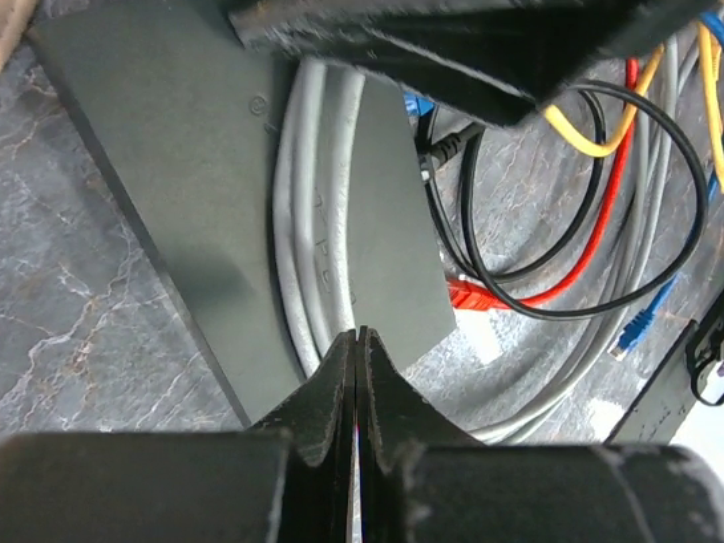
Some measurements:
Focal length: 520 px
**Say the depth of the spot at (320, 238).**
0.174 metres

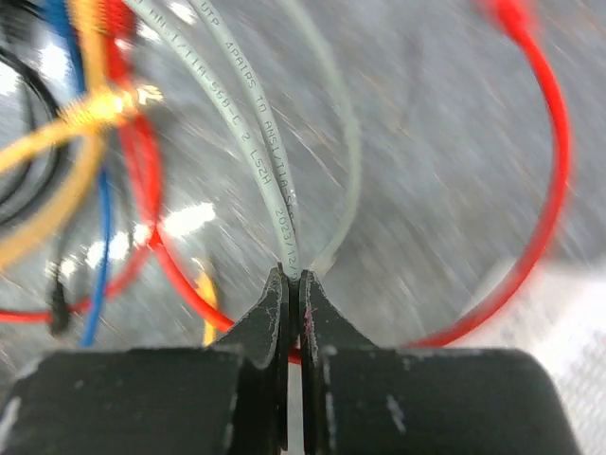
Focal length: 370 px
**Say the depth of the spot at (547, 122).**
0.250 metres

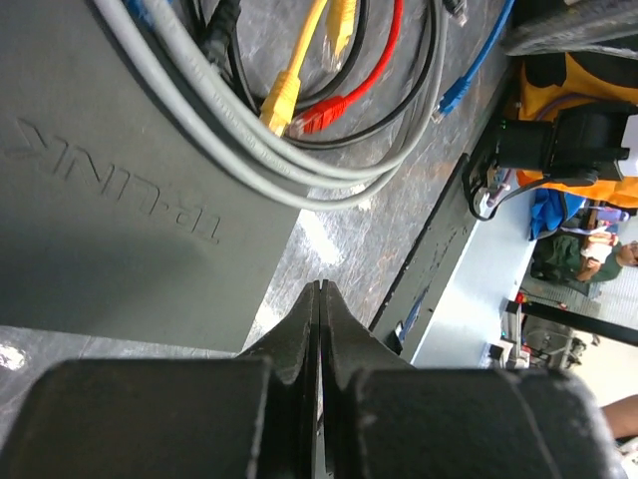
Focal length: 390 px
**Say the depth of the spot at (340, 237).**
0.285 metres

